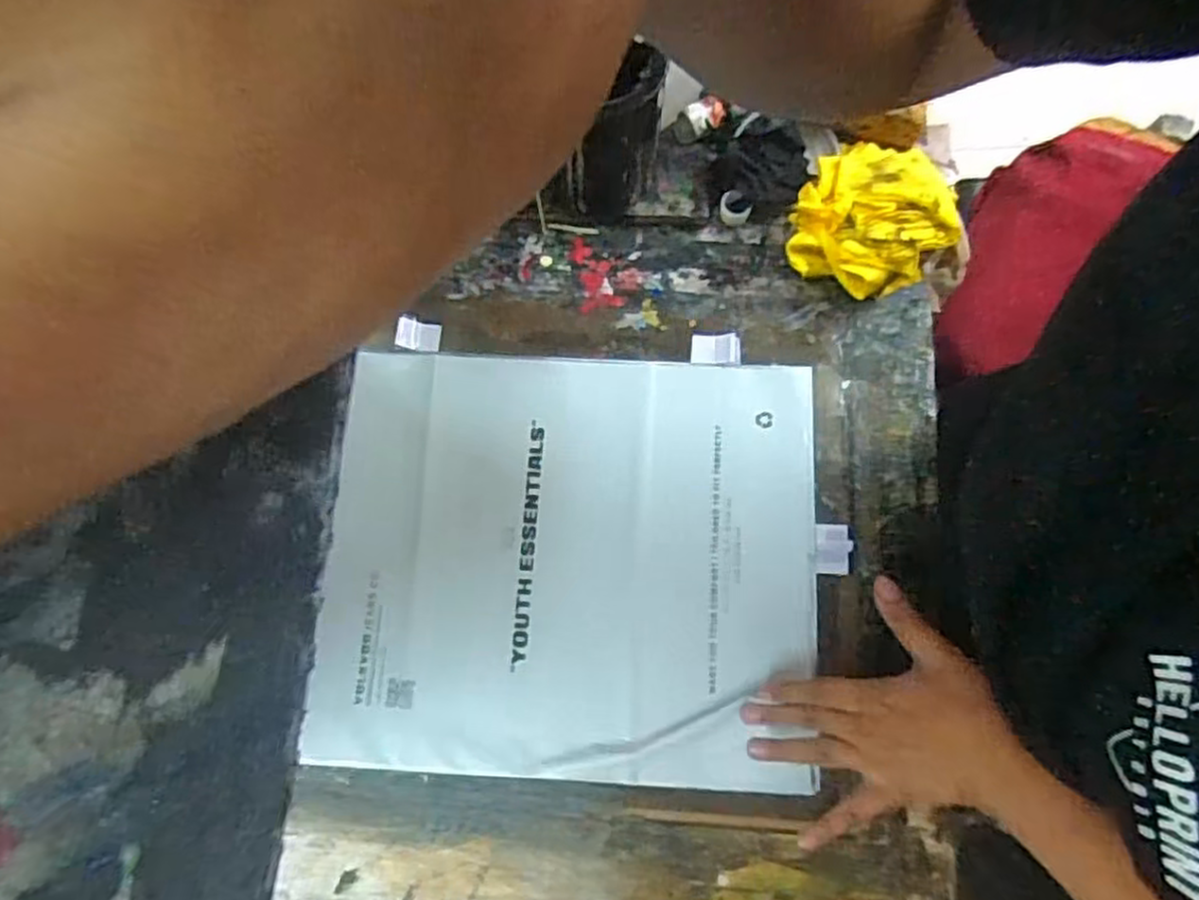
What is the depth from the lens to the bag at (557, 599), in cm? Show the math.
Edges: (325, 573), (816, 573)
Physical size across the view ≈ 40.4 cm
Apparent size = 816 - 325 = 491 px
Focal length ≈ 730 px
Distance = focal length · physical size / apparent size = 730 · 40.4 / 491 = 60.1 cm
